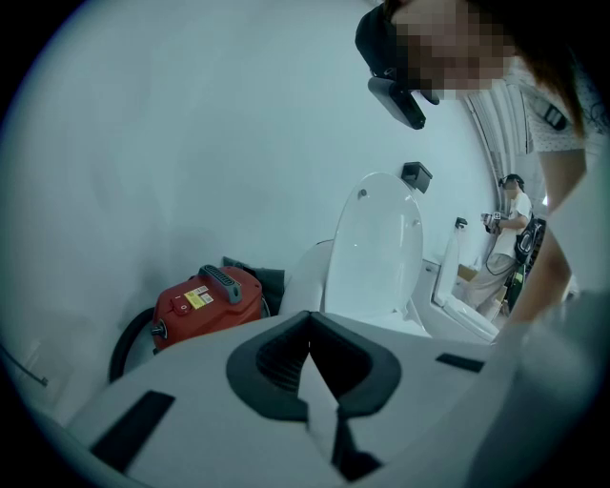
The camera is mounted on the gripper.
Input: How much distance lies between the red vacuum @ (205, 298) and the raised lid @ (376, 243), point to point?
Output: ~42.6 centimeters
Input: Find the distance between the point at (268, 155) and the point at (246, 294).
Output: Estimated: 49.2 centimeters.
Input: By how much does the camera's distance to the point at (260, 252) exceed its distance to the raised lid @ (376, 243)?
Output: 26.1 centimeters.
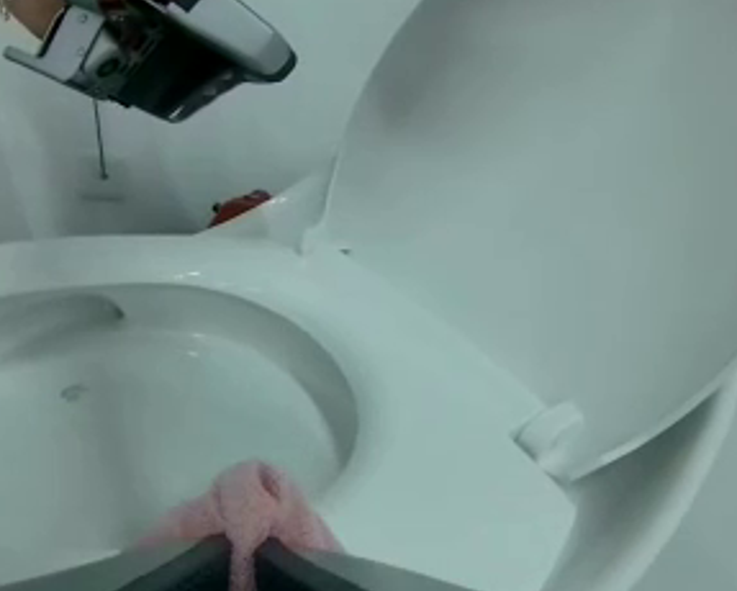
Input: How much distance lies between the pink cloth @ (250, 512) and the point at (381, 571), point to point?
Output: ~4.0 centimeters
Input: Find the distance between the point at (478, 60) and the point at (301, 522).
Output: Estimated: 36.2 centimeters.
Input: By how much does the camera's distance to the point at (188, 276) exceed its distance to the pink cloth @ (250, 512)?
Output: 18.8 centimeters.
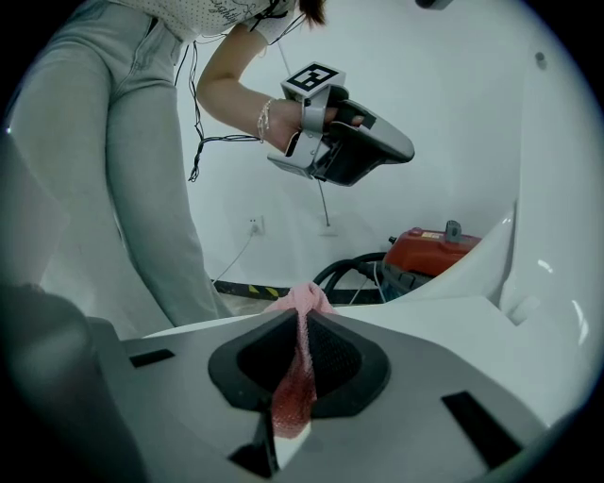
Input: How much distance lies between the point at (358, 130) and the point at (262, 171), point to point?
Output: ~52.8 centimeters
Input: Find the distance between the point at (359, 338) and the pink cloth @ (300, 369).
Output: Estimated: 6.3 centimeters.
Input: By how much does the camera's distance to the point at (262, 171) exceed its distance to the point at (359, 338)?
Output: 51.0 centimeters.
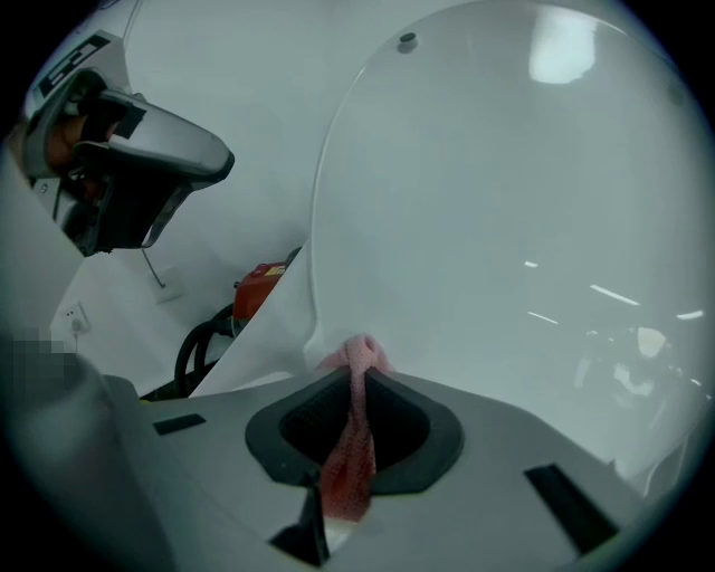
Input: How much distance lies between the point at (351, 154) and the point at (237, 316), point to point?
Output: ~36.8 centimeters
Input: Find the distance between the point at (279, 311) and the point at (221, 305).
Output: Estimated: 51.3 centimeters.
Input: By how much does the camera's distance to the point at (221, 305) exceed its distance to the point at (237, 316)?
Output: 15.8 centimeters.
